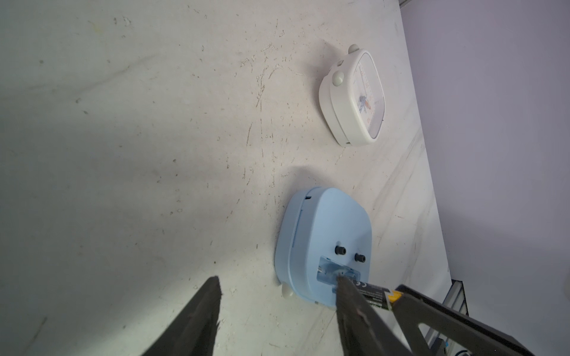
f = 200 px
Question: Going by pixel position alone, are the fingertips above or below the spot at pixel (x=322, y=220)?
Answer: below

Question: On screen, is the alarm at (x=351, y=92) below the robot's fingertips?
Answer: no

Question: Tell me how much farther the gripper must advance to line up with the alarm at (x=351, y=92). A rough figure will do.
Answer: approx. 152 millimeters

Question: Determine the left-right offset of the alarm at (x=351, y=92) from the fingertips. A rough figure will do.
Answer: right by 71 millimeters

